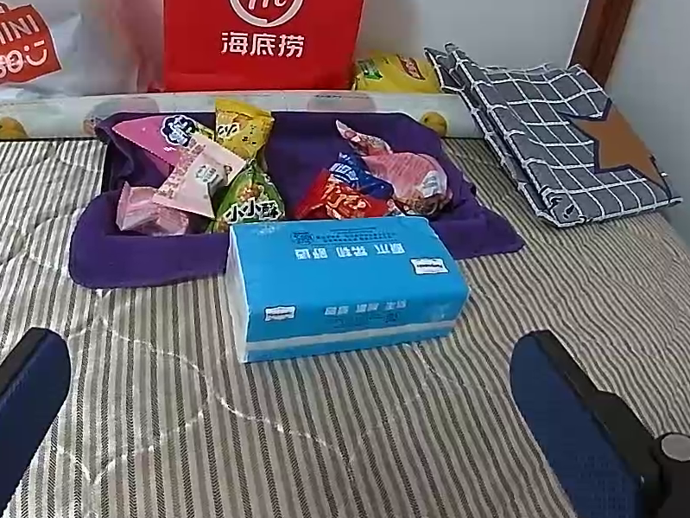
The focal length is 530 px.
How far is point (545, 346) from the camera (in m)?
0.097
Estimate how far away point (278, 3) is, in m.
0.574
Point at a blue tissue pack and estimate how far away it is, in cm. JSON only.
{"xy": [363, 282], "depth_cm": 33.8}
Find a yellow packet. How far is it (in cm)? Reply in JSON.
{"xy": [243, 125], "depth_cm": 46.1}
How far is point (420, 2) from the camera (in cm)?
71.9
